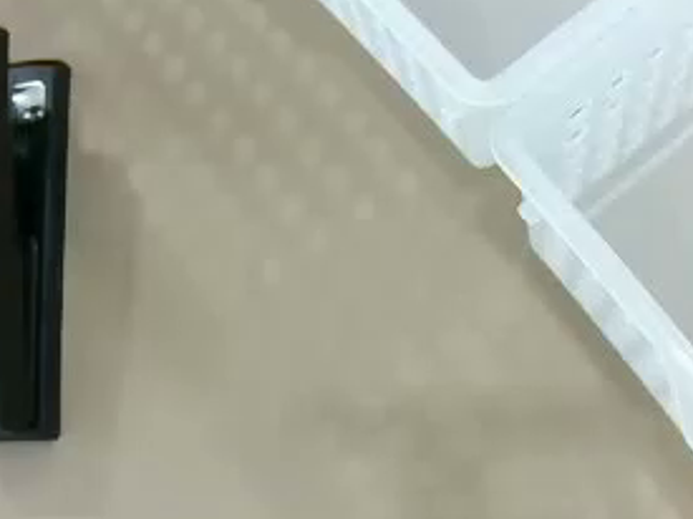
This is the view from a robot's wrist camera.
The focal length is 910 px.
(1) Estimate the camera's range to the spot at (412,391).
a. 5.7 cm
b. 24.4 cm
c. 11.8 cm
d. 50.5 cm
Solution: b
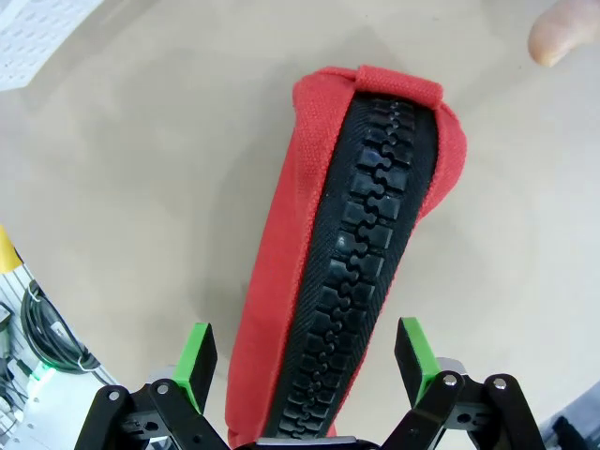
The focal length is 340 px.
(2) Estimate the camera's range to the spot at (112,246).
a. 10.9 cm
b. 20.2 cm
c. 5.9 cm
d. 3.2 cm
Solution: b
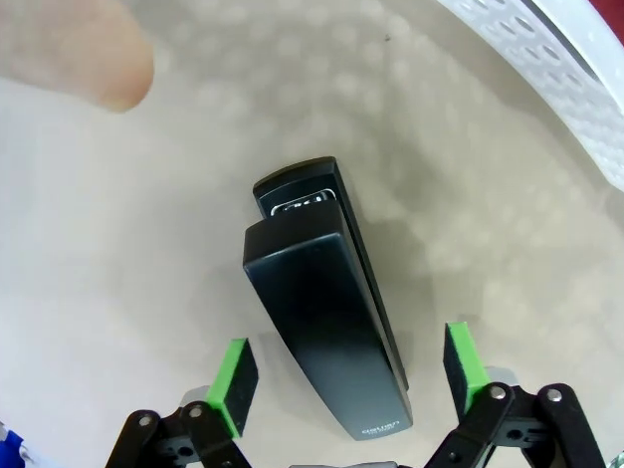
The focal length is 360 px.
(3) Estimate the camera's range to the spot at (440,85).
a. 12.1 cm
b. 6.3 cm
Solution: a
